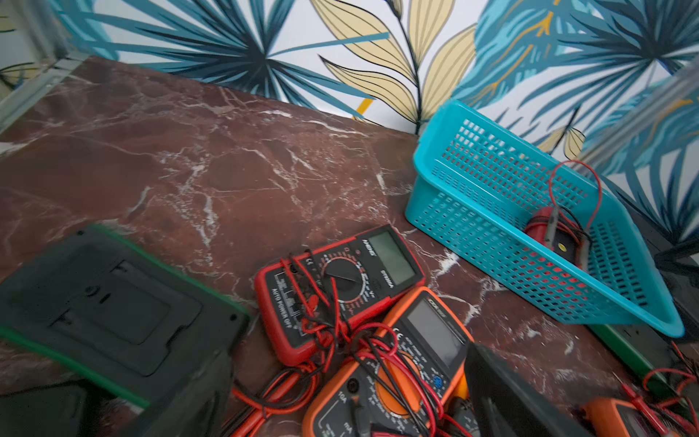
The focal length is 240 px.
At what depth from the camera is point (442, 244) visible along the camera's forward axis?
1.256 ft

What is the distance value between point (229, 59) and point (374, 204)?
0.353 m

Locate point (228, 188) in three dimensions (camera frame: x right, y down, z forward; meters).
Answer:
(-0.157, -0.035, 0.319)

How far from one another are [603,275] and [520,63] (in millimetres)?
403

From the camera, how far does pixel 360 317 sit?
242 millimetres

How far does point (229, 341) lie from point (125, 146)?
0.280 meters

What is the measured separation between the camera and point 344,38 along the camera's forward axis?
0.432m

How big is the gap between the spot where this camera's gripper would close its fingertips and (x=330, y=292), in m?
0.142

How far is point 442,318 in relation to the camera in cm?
25.7

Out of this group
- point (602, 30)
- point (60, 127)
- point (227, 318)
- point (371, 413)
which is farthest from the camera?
point (602, 30)

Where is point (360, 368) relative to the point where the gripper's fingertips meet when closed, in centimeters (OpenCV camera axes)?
(1.0, 7.1, 11.4)

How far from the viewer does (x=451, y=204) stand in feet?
1.001

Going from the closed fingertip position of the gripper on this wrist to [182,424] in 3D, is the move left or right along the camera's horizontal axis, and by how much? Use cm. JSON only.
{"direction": "left", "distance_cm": 4.5}

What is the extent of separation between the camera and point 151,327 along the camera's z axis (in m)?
0.183

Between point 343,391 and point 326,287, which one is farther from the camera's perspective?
point 326,287

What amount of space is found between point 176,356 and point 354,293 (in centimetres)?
15.3

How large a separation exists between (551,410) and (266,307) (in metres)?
0.202

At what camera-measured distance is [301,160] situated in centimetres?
39.1

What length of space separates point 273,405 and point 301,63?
1.580ft

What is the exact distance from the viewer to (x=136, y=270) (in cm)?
20.3

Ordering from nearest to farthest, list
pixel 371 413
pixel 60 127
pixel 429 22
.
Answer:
1. pixel 371 413
2. pixel 60 127
3. pixel 429 22

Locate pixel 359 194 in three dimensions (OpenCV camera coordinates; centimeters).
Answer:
(1.8, -3.3, 38.9)

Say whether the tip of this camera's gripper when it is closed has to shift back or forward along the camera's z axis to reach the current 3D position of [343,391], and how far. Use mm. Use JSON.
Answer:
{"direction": "back", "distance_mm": 25}

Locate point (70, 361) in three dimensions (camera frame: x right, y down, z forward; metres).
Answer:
(-0.186, 0.090, 0.163)

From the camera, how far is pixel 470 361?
0.086m

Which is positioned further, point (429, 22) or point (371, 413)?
point (429, 22)

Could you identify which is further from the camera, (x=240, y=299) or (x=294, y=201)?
(x=294, y=201)
